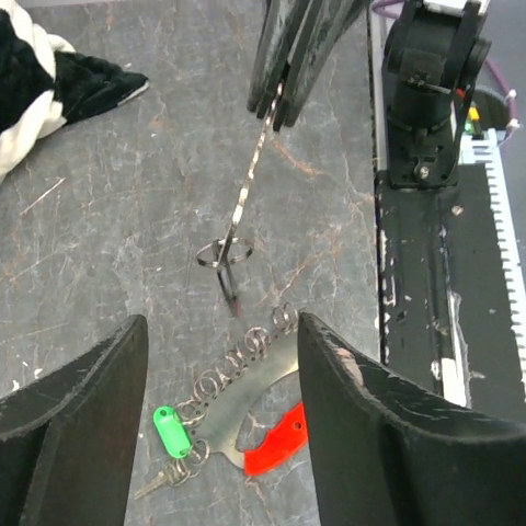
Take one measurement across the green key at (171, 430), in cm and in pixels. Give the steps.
Physical size ≈ 4.9 cm
Endpoints: (160, 407), (183, 456)
Size in the image = √((183 - 160)² + (456 - 407)²) = 54 px
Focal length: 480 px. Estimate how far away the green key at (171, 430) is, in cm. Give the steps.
Distance from the camera = focal length · physical size / size in the image = 480 · 4.9 / 54 = 43.6 cm
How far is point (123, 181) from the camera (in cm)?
56.8
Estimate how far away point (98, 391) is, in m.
0.091
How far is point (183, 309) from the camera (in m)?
0.480
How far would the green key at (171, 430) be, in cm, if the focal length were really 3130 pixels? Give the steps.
Distance from the camera = focal length · physical size / size in the image = 3130 · 4.9 / 54 = 284.0 cm
